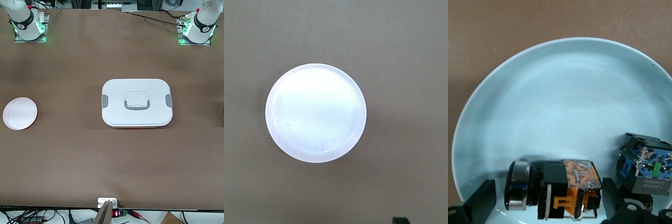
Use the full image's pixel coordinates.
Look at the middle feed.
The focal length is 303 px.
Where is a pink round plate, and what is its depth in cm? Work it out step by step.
Position in the image: (315, 113)
Endpoints: (264, 113), (366, 113)
Apparent size = 366 − 264 = 102 px
Real size ≈ 18.6 cm
Depth = focal length × real size / apparent size = 303 × 18.6 / 102 = 55.3 cm
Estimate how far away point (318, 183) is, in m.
0.592
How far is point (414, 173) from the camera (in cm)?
58.3
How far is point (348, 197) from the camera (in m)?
0.596
